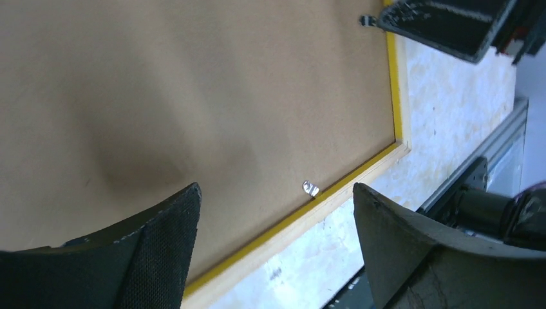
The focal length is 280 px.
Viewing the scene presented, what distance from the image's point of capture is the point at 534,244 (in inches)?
12.30

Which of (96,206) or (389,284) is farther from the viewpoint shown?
(96,206)

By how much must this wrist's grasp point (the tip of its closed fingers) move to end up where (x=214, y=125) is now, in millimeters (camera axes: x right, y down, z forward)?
(-39, -37, 21)

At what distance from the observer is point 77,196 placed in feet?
0.443

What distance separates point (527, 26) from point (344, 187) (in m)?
0.159

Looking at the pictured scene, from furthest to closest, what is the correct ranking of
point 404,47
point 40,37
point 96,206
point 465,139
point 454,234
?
point 465,139
point 404,47
point 96,206
point 40,37
point 454,234

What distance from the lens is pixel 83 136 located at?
0.433 ft

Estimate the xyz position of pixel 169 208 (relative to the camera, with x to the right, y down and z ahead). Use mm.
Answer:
(-41, 20, 106)

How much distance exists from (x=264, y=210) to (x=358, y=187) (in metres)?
0.086

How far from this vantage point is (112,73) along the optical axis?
13.4cm

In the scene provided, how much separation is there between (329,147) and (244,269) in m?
0.116

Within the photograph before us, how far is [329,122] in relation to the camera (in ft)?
0.748

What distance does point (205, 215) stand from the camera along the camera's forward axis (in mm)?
178

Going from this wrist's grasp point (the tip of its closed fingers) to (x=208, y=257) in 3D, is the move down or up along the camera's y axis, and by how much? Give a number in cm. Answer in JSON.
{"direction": "down", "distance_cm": 5.0}

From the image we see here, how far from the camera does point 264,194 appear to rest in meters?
0.203

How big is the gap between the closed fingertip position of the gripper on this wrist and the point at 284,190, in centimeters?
6.5

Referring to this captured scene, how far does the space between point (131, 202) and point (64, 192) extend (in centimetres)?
3.0

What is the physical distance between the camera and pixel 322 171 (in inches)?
9.23

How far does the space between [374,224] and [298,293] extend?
0.541 feet

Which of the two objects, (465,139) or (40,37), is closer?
(40,37)

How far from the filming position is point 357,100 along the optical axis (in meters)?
0.242

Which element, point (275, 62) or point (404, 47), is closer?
point (275, 62)

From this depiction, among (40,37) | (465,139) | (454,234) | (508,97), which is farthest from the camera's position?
(508,97)

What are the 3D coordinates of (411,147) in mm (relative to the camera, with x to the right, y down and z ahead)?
(152, -8, 315)

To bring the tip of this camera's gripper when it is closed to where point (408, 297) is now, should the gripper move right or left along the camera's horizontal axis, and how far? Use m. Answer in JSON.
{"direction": "right", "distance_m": 0.041}

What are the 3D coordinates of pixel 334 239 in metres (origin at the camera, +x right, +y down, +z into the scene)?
(0.054, 0.080, 0.264)

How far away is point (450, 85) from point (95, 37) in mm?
374
